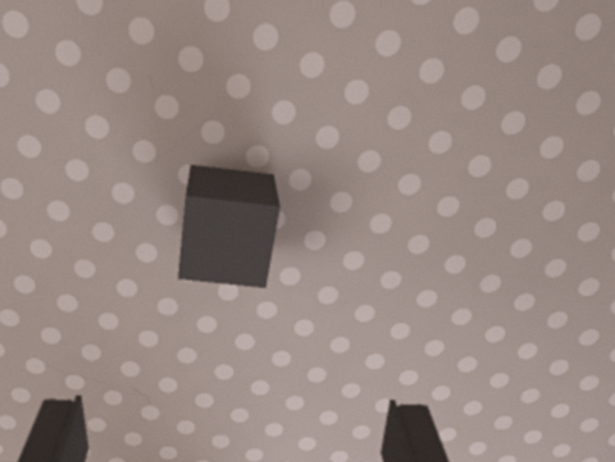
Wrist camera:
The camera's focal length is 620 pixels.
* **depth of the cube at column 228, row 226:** 20.8 centimetres
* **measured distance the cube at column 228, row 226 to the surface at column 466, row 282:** 11.2 centimetres
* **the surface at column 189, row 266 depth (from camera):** 21.3 centimetres
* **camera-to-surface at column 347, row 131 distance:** 23.3 centimetres
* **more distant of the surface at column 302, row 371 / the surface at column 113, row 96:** The surface at column 302, row 371
